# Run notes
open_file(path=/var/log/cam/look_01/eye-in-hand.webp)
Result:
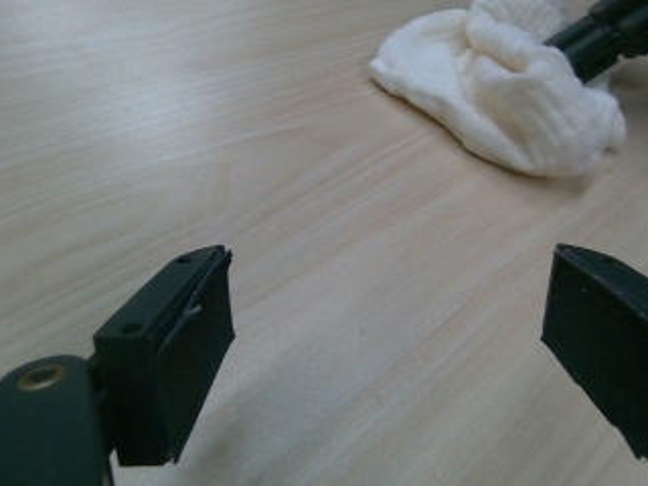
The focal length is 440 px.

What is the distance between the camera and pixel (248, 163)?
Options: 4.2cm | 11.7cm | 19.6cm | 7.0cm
19.6cm
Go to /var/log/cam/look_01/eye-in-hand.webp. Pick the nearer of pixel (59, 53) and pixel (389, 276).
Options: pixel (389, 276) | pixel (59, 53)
pixel (389, 276)
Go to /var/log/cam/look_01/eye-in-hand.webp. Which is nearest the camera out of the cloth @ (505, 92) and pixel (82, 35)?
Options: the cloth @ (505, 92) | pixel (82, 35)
the cloth @ (505, 92)
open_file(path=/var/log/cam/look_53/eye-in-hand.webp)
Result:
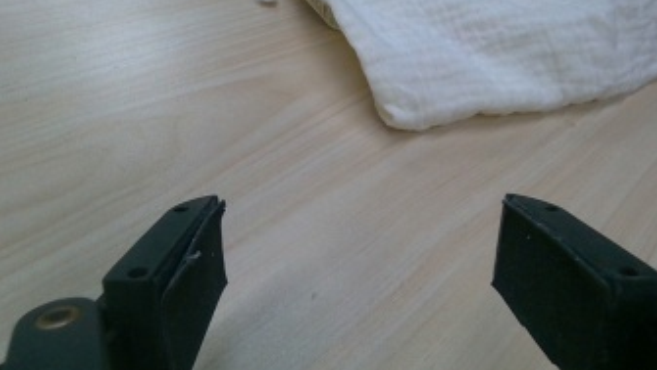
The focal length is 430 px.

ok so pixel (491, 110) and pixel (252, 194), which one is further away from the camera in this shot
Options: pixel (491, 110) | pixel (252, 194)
pixel (491, 110)
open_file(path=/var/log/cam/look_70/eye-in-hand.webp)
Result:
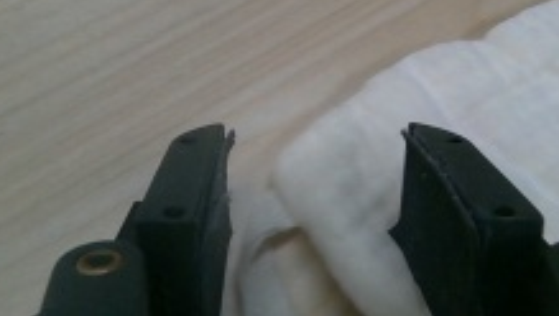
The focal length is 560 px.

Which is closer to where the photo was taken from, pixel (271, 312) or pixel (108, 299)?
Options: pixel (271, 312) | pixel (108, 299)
pixel (108, 299)
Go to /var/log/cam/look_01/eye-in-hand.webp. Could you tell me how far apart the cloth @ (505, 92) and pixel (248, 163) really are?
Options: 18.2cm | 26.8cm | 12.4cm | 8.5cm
12.4cm
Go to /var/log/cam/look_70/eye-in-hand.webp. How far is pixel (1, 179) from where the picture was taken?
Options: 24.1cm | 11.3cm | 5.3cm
11.3cm
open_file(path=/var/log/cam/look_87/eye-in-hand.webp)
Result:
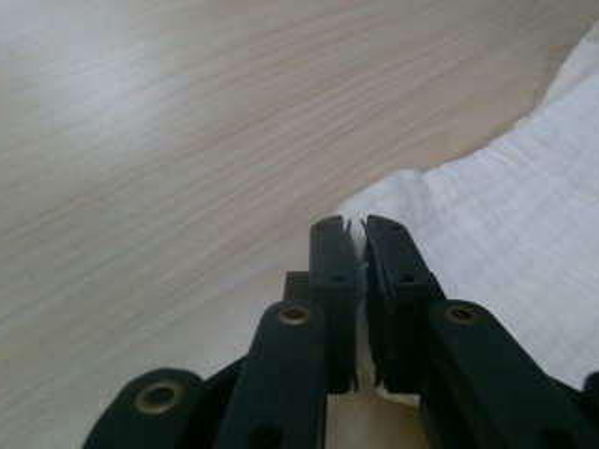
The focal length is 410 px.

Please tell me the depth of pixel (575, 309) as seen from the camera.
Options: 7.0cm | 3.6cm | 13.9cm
13.9cm
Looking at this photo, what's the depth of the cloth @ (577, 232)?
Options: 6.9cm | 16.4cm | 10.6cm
16.4cm
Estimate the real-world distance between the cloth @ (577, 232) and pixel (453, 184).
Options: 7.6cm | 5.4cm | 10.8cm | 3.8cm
5.4cm
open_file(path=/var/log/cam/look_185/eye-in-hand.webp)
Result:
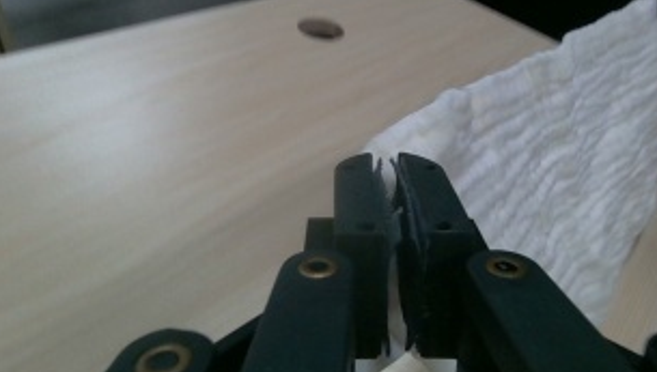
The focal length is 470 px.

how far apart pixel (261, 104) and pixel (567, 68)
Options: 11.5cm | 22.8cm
22.8cm
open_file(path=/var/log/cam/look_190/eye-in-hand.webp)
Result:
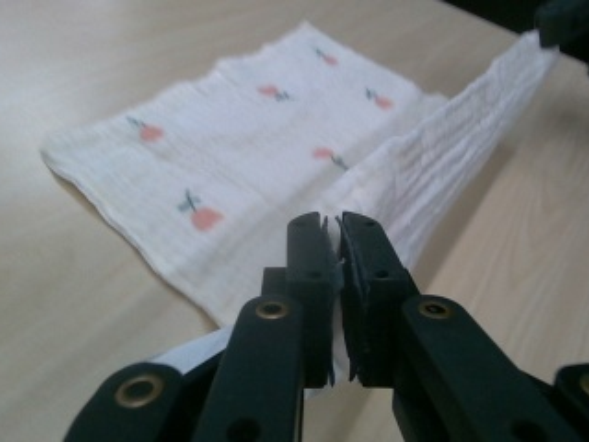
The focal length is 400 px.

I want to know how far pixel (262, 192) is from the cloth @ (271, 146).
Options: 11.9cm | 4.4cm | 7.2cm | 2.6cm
4.4cm
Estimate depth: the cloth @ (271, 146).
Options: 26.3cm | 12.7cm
26.3cm
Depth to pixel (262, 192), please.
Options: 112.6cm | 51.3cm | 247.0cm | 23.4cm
23.4cm
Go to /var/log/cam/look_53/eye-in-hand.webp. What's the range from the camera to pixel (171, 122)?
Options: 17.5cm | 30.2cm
17.5cm
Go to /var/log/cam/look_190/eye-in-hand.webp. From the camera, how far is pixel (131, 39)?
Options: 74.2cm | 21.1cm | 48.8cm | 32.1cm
32.1cm
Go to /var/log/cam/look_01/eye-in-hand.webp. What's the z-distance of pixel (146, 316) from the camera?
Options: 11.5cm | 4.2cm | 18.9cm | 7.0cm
7.0cm
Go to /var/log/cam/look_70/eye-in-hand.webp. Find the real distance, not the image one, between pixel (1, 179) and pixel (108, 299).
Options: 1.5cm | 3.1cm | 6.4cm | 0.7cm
6.4cm
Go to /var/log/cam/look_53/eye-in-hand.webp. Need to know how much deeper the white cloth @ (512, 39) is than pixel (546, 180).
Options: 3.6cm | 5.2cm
3.6cm
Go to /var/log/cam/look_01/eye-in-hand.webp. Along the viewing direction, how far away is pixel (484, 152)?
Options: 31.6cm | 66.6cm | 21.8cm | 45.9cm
21.8cm
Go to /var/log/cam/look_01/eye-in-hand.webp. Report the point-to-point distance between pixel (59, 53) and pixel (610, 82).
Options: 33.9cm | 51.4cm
33.9cm
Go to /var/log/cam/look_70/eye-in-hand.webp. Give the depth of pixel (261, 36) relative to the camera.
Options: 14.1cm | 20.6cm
14.1cm
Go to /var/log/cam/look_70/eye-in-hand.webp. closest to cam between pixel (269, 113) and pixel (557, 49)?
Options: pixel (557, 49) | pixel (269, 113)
pixel (269, 113)
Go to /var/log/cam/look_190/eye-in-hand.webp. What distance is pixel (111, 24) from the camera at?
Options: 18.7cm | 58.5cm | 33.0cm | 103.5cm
33.0cm
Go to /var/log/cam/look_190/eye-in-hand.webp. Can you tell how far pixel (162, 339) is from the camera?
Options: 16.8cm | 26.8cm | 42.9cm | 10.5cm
16.8cm
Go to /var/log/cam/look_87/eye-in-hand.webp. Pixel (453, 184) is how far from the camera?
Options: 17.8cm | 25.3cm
17.8cm
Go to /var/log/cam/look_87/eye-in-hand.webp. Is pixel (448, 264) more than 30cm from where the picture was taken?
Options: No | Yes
No
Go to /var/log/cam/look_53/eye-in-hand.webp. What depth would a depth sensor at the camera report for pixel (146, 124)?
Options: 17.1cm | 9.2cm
17.1cm
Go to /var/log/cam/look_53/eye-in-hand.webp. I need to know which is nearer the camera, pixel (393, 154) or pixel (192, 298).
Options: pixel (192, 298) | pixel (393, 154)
pixel (192, 298)
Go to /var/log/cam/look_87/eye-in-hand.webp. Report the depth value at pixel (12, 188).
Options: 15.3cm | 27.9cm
15.3cm
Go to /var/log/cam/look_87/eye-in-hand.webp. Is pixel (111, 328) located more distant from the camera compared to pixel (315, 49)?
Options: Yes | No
No
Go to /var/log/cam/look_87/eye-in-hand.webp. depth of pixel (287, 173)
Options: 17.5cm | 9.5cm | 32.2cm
17.5cm
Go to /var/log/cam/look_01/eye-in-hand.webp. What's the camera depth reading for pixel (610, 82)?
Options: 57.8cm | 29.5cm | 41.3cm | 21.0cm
29.5cm
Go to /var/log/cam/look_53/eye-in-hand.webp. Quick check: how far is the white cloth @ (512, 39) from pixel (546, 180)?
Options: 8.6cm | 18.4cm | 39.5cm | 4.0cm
8.6cm
